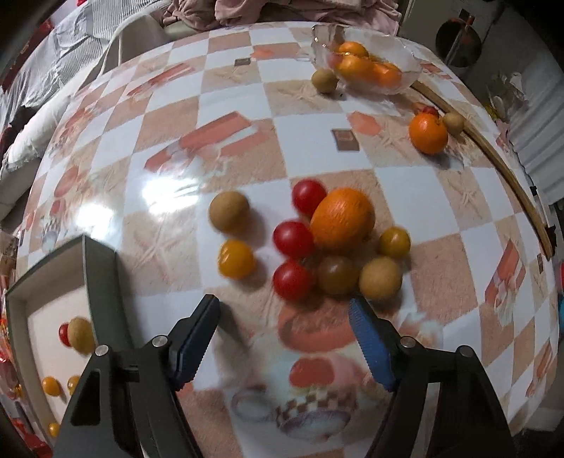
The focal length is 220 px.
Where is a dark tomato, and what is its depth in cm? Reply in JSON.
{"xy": [308, 193], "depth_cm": 12.1}
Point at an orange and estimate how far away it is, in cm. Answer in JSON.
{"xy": [343, 220], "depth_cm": 10.1}
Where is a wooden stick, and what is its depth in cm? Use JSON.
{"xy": [425, 91], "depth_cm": 18.3}
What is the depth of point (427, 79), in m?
0.210
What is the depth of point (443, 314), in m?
0.118
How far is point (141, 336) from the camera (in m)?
0.112
